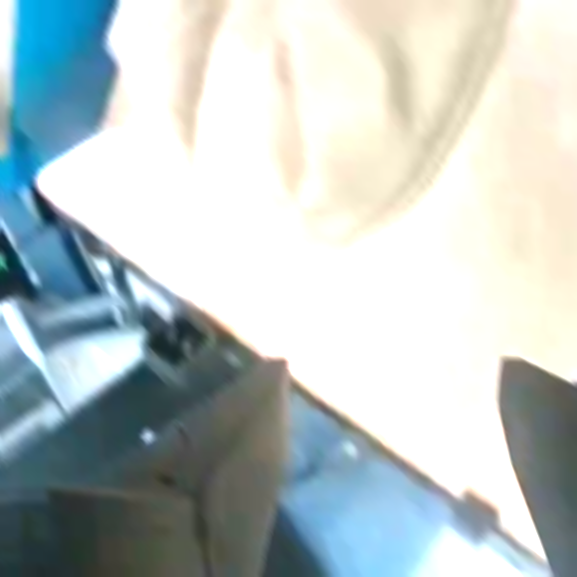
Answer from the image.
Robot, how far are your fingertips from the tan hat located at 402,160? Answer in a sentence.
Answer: The gap between the jaw tips and the tan hat located at 402,160 is about 5.5 cm.
